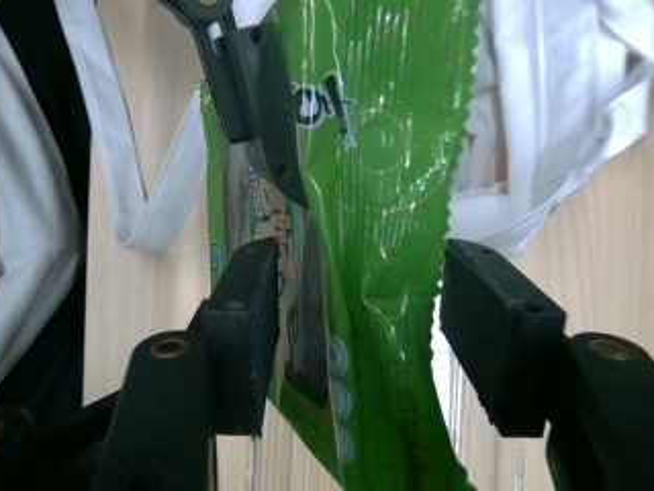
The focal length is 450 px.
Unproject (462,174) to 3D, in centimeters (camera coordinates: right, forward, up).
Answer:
(9.4, 31.0, 4.9)

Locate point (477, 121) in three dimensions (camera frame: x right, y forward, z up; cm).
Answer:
(10.4, 30.9, 8.6)

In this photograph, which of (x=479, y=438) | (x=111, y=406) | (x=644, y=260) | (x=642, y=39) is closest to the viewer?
(x=111, y=406)

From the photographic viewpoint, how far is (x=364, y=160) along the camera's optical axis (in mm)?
76

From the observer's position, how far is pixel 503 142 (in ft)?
0.975

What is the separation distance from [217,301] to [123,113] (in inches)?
10.52

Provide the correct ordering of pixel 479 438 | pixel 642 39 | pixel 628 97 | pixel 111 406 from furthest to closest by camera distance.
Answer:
pixel 479 438, pixel 642 39, pixel 628 97, pixel 111 406

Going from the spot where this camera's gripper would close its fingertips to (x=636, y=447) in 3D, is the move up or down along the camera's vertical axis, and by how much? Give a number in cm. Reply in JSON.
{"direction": "down", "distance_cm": 1.6}

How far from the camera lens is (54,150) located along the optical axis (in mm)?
341

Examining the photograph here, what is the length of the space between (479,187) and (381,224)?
0.250 m

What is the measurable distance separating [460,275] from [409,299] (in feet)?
0.065

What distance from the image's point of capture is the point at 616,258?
13.67 inches

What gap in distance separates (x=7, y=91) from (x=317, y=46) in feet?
1.124

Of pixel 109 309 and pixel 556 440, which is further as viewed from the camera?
pixel 109 309

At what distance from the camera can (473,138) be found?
12.15 inches

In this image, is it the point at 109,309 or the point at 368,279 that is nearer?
the point at 368,279

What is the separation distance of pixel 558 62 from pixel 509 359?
253mm

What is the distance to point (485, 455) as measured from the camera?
330 millimetres

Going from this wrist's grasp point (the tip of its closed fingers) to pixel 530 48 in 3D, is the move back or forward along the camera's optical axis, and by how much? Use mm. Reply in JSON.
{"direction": "forward", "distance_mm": 163}

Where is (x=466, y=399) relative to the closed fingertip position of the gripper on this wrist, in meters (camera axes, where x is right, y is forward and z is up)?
(0.096, 0.216, -0.108)

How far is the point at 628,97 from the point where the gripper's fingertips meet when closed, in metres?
0.191

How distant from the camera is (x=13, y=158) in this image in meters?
0.310

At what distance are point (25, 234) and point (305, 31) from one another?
310 mm

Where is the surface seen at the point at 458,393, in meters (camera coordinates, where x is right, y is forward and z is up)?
(0.097, 0.329, -0.110)

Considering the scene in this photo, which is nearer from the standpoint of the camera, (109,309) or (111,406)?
(111,406)

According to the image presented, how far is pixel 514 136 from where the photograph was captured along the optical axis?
275 mm

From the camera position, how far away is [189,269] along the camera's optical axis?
0.302 meters
